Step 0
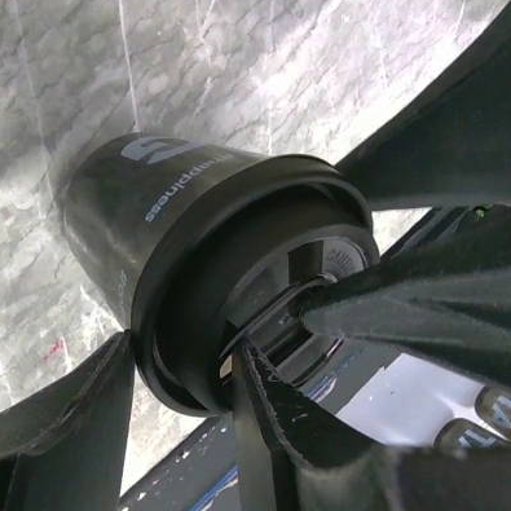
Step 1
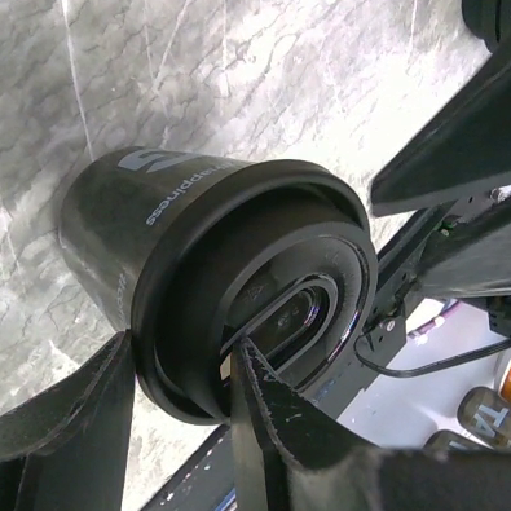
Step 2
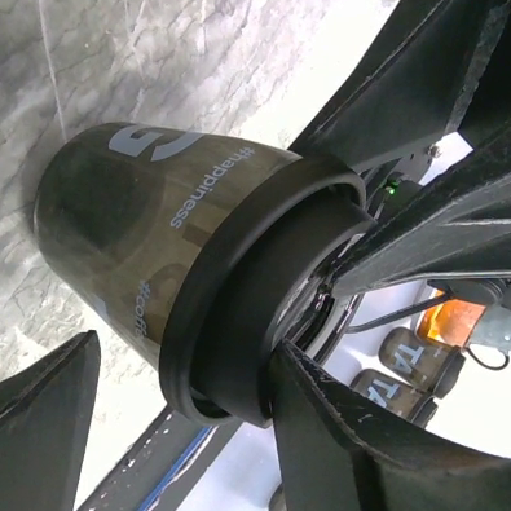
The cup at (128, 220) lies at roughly 15 cm from the camera.
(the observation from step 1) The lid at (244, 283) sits 3 cm from the gripper's fingertips.
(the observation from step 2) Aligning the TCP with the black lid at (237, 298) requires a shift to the right.
